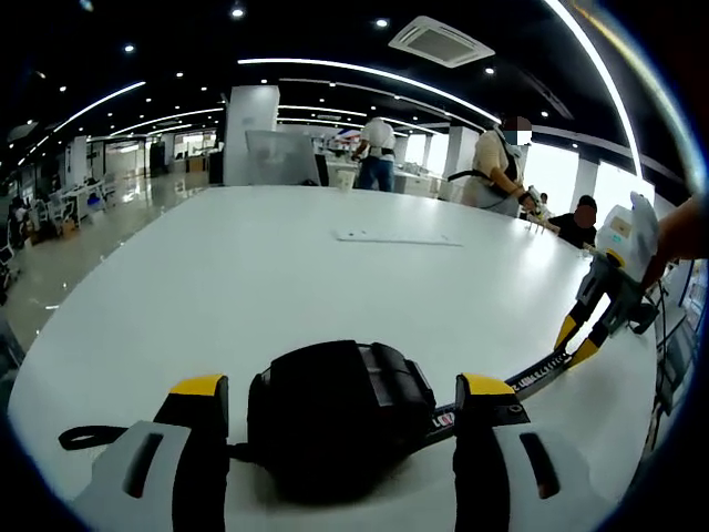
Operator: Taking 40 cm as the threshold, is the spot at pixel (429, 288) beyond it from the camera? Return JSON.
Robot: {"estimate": false}
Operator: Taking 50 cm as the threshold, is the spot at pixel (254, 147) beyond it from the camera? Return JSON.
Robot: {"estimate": true}
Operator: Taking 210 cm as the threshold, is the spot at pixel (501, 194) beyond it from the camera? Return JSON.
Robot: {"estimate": false}
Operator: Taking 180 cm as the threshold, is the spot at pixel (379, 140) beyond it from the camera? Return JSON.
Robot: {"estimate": true}
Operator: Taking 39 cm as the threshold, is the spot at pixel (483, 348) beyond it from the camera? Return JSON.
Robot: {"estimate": false}
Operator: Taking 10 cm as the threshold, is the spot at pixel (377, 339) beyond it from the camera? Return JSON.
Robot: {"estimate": true}
